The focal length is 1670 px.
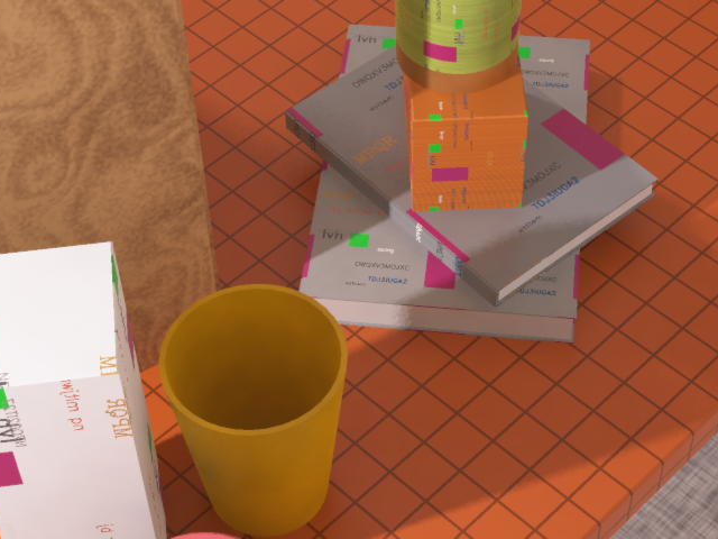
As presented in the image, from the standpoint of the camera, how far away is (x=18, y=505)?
0.750 meters

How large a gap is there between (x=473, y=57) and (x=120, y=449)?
0.988ft

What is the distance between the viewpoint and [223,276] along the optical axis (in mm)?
977

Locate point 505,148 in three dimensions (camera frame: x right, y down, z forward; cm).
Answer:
(8.1, -6.6, 91.8)

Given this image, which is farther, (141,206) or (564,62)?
(564,62)

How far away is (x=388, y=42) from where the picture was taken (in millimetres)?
1069

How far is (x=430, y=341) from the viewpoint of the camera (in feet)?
3.092

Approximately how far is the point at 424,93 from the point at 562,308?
141mm

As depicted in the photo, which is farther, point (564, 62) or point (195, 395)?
point (564, 62)

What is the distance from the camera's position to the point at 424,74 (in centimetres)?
90.7

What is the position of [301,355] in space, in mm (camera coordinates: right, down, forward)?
(-29, 44, 848)

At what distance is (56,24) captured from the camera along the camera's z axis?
0.732 metres

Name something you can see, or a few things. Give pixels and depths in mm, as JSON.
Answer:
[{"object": "box", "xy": [54, 395], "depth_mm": 692}, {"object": "cup", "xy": [256, 385], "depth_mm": 872}]

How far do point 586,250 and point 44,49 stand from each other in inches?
14.83

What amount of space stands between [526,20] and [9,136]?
45.7cm

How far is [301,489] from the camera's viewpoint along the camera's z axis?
2.724 ft

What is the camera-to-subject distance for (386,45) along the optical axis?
1067 mm
